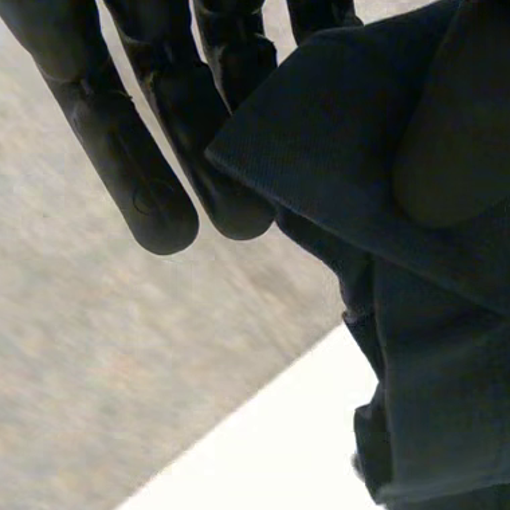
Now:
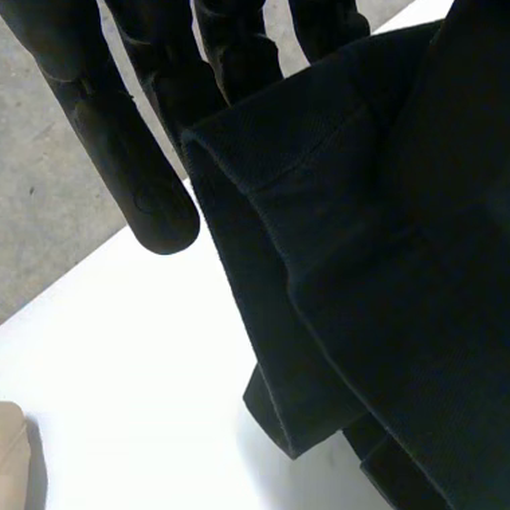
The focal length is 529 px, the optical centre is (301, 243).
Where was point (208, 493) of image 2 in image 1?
out of view
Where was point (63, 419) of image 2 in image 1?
out of view
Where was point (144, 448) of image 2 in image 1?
out of view
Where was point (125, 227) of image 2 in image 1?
[197, 447]
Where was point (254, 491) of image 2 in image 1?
out of view
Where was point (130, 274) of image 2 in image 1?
out of view
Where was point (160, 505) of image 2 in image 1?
out of view
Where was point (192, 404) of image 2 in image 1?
out of view
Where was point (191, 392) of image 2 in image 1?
out of view
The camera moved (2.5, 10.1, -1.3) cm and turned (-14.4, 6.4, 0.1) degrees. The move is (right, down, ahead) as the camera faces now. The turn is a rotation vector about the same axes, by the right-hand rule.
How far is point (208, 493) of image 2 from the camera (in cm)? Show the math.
Match in image 1: out of view, so can't triangulate
Estimated depth ~ 22.8 cm
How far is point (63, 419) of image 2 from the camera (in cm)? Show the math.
Match in image 1: out of view, so can't triangulate
Estimated depth ~ 34.5 cm
